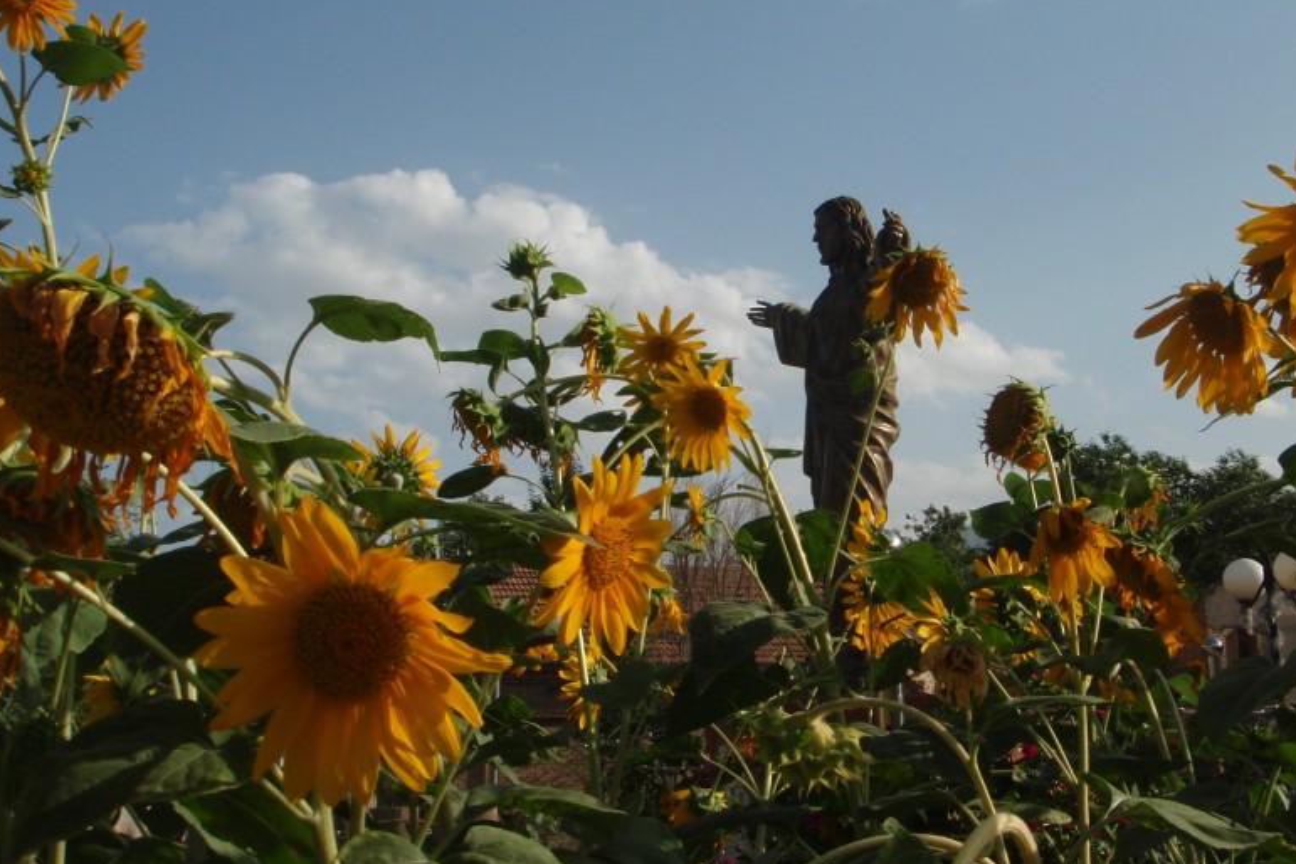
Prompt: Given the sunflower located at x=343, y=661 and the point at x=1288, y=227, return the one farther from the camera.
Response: Comparing how far the sunflower located at x=343, y=661 and the point at x=1288, y=227 are from the camera, the farther is the point at x=1288, y=227.

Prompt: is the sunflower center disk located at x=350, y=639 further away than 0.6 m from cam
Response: yes

